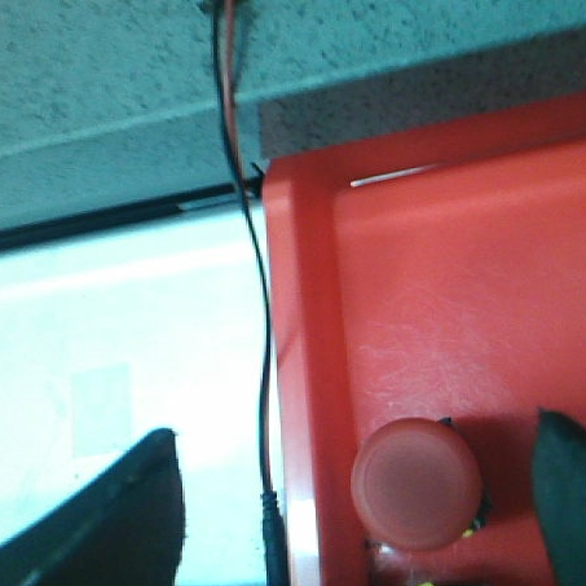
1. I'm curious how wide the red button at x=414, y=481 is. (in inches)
Roughly 1.5in.
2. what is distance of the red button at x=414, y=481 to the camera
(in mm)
187mm.
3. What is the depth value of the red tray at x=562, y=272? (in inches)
It's roughly 10.4in from the lens.
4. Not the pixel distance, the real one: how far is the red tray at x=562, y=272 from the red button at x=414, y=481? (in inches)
~4.8in
